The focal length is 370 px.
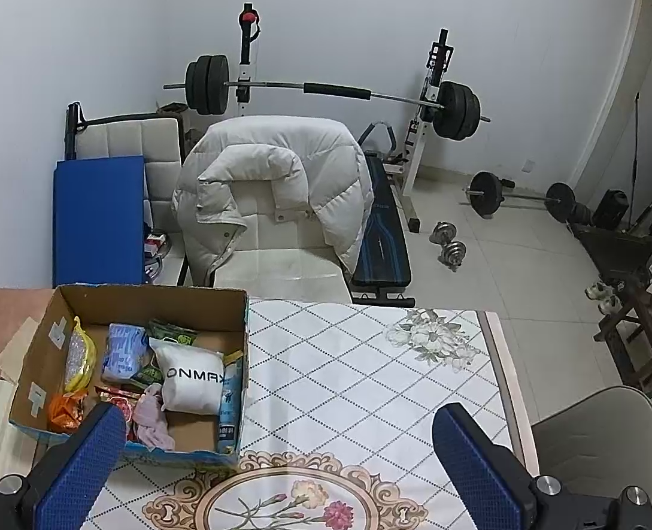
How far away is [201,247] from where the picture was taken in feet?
3.66

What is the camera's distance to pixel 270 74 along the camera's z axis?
1920 mm

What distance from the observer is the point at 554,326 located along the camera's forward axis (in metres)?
1.76

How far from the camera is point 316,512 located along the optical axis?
43.6 cm

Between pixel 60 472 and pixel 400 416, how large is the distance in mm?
569

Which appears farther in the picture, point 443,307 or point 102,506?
point 443,307

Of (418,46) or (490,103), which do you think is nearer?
(418,46)

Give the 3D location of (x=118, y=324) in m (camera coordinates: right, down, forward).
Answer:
(-0.347, 0.097, 0.546)

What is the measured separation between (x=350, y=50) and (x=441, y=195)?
3.689 feet

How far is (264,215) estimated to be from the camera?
3.729 ft

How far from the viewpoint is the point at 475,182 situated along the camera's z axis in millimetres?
2357

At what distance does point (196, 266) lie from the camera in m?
1.15

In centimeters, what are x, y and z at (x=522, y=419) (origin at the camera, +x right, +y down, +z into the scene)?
(37.9, 27.5, 57.8)

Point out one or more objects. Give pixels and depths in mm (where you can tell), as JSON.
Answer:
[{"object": "diamond-pattern cloth", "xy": [353, 384], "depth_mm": 590}, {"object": "open cardboard box", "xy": [242, 330]}, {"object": "white pouch", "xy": [194, 376], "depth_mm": 477}, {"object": "grey chair", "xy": [593, 456]}, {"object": "flower medallion", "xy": [284, 516], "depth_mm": 425}]

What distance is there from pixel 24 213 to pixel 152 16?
1.31 m

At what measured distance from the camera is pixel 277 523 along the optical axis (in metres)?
0.42

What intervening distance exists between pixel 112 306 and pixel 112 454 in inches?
21.46

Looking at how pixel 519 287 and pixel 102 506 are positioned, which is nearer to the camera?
pixel 102 506
